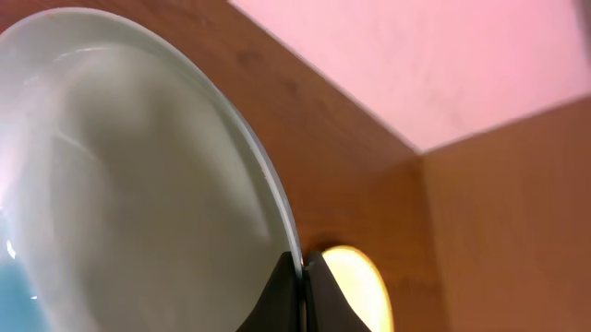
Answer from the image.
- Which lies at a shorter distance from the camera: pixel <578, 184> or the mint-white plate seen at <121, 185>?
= mint-white plate seen at <121, 185>
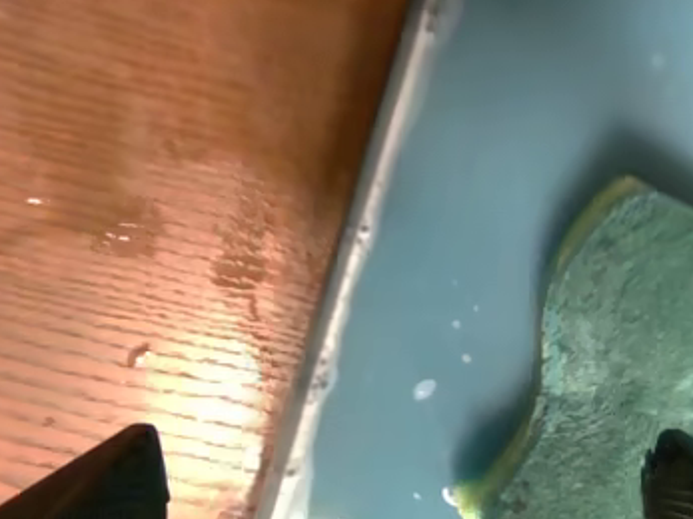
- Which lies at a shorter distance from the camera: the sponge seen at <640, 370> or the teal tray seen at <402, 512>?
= sponge
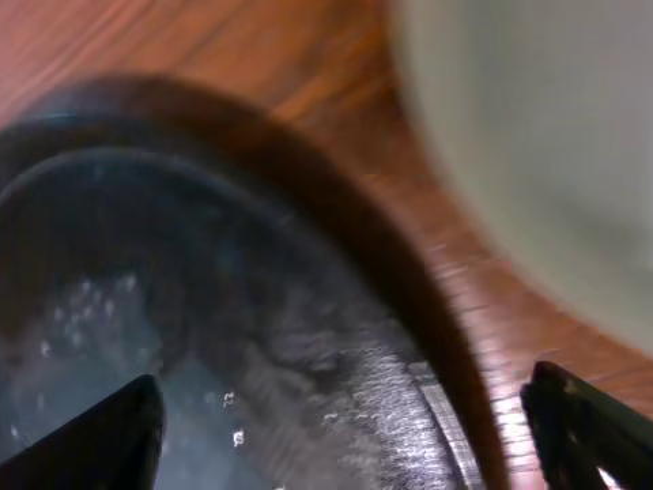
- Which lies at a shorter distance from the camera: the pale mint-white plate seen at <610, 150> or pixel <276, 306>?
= pale mint-white plate seen at <610, 150>
